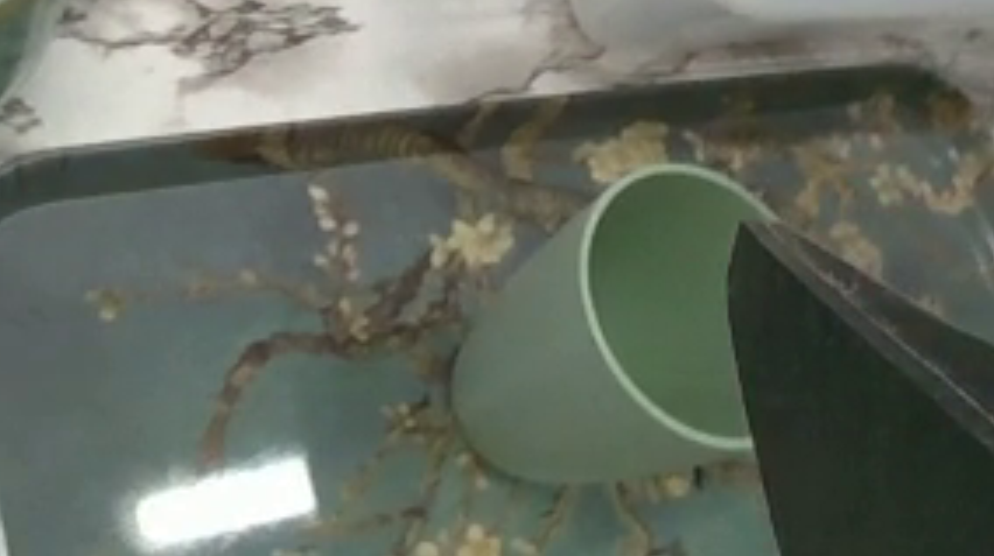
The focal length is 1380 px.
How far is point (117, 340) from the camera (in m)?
0.403
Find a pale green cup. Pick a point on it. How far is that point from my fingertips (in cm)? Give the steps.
Where the fingertips would meet: at (342, 256), depth ~ 14.9 cm
Pale green cup: at (596, 361), depth ~ 34.5 cm
Ahead = object depth - fingertip depth = 34.5 - 14.9 = 19.6 cm
Right of the fingertips ~ 5.5 cm
Down from the fingertips ~ 5.1 cm
Straight-line distance = sqrt(ahead**2 + right**2 + down**2) = sqrt(19.6**2 + 5.5**2 + 5.1**2) = 21.0 cm
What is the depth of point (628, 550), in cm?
43.9
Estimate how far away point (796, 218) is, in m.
0.536
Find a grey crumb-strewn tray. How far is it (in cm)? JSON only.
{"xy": [225, 487], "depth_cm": 39.6}
